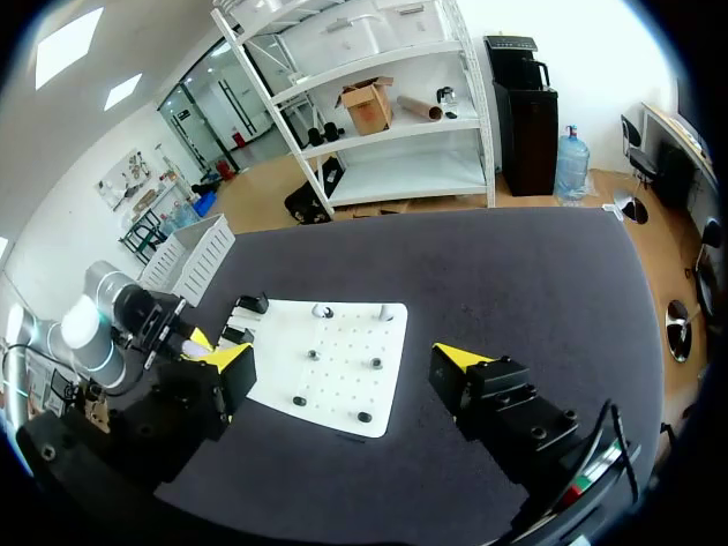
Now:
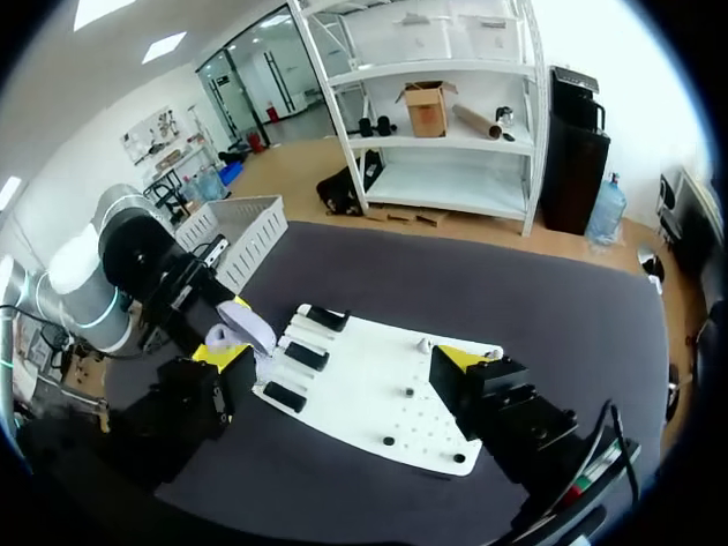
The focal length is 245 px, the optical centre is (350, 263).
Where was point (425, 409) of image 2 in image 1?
[329, 369]
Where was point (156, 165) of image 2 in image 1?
[133, 208]
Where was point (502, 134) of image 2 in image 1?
[444, 114]
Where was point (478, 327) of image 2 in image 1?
[381, 289]
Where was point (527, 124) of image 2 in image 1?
[471, 98]
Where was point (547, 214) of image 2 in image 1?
[510, 181]
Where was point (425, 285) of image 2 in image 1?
[334, 262]
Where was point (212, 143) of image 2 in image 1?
[184, 178]
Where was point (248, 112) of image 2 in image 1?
[213, 141]
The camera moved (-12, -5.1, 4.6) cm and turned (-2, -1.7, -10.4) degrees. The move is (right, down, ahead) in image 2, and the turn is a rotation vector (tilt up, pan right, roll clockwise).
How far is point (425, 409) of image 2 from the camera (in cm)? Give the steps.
Match in image 1: (329, 369)
Lens distortion: too large to triangulate
Depth by eye: about 22.5 cm
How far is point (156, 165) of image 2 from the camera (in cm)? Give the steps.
Match in image 1: (133, 208)
Lens distortion: too large to triangulate
Depth by eye: about 273.9 cm
